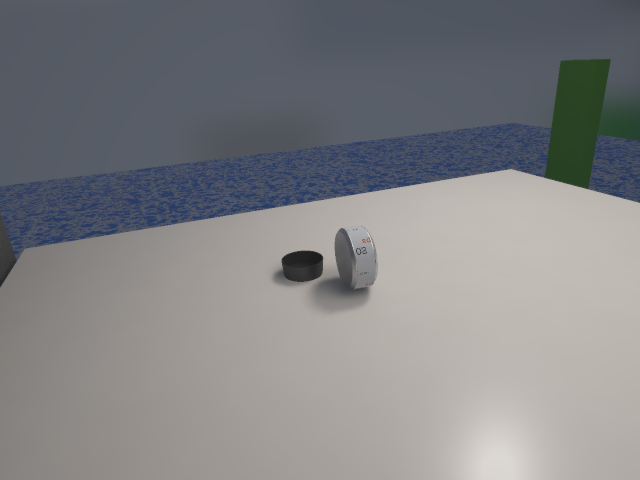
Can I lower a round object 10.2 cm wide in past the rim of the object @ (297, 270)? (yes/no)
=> No
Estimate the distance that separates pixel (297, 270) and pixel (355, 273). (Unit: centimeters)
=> 10.1
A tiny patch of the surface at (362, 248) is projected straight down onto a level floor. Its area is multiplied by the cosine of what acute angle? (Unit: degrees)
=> 51
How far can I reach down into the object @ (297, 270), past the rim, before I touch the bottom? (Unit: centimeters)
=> 1.9
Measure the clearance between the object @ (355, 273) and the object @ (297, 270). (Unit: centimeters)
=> 2.1
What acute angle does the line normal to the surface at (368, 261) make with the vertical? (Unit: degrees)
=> 75
